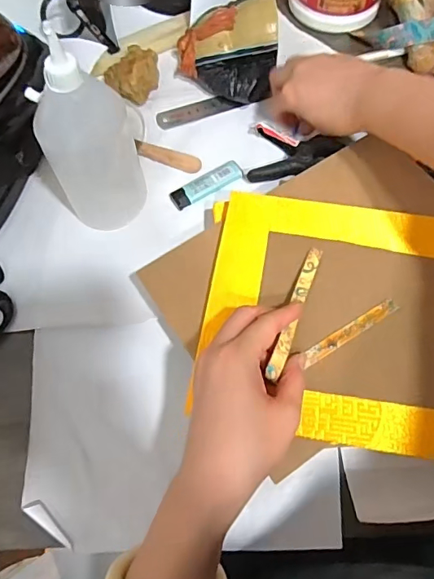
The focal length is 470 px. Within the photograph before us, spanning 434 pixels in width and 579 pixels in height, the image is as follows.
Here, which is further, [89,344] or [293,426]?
[89,344]

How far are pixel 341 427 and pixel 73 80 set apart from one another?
0.324 metres

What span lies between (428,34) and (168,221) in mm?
369

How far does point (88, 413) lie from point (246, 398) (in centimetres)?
17.0

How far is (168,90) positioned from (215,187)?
154 mm

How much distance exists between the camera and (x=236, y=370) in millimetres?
304

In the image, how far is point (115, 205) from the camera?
44.3cm

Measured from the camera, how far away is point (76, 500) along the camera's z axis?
0.377 meters

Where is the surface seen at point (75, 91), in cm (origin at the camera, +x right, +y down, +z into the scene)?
(-10.7, -15.0, 35.8)

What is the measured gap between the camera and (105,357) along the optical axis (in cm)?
43.0

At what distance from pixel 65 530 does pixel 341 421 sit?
0.225 metres

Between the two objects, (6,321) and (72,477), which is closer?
(72,477)

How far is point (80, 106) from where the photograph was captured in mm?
367

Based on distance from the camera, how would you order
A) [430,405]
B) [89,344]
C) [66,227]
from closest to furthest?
[430,405] < [89,344] < [66,227]

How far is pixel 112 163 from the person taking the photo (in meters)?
0.419

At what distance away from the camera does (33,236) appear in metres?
0.479

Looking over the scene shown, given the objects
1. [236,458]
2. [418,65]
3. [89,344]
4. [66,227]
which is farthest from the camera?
[418,65]

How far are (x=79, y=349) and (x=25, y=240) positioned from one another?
13.1cm

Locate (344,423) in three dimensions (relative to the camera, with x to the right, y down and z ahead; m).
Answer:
(0.096, 0.100, 0.355)

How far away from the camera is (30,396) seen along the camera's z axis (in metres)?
0.412

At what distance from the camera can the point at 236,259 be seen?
41.1 cm

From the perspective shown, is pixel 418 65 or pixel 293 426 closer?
pixel 293 426

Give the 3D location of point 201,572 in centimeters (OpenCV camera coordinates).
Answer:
(-0.9, 17.0, 29.0)
